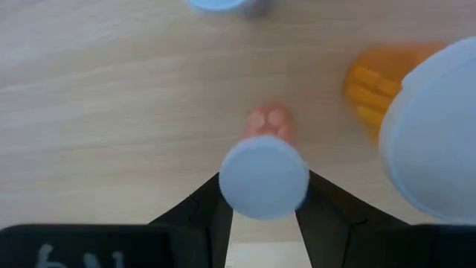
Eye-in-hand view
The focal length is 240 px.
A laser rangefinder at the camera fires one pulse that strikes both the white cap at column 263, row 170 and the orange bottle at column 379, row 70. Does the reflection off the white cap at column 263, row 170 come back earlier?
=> Yes
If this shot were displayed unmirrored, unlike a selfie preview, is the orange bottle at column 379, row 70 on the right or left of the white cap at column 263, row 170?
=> Right
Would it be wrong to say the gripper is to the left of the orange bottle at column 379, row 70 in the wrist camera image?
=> No
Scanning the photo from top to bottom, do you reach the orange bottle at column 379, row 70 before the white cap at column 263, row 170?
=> Yes
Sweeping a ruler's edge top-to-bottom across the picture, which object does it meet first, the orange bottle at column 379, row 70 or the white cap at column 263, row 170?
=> The orange bottle
